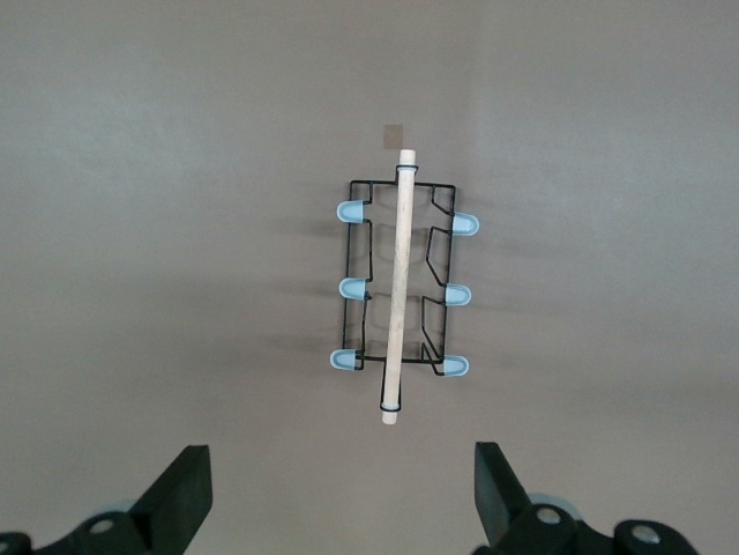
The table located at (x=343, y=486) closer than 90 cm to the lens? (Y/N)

Y.

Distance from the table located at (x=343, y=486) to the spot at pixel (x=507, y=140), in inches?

About 19.7 in.

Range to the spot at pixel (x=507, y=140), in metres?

About 0.544 m.

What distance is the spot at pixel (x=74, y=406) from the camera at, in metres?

About 0.618 m.

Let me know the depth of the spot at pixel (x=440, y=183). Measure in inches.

About 21.8 in.

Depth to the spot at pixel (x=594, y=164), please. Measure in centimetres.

About 54.2 cm.

